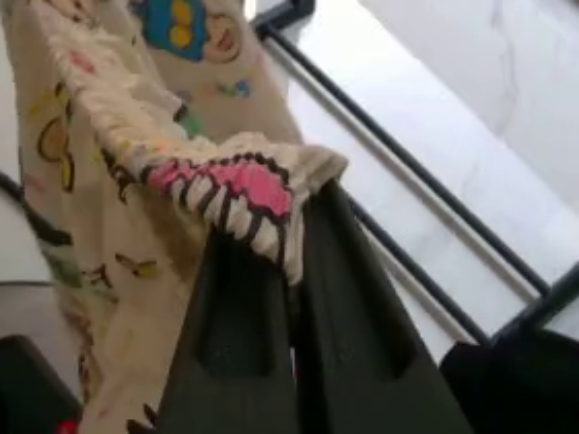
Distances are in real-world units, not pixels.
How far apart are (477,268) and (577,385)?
1.267 ft

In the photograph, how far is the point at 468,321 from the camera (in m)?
0.98

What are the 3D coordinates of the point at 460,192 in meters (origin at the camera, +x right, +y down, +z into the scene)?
(0.267, -0.041, 1.081)

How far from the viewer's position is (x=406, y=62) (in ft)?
3.90

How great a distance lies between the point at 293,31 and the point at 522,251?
21.65 inches

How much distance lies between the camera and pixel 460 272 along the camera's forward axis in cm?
102.6

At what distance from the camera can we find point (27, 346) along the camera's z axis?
0.73 metres

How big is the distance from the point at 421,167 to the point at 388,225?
0.373 feet

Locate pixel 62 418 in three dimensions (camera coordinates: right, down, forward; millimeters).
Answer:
(-243, 217, 698)

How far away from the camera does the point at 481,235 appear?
1047 mm

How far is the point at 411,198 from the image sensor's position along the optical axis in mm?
1078

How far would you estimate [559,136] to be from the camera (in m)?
1.12

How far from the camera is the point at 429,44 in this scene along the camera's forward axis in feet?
3.95

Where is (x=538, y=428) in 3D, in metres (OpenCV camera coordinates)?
(0.234, 0.201, 0.663)

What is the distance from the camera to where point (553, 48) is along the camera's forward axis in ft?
3.93
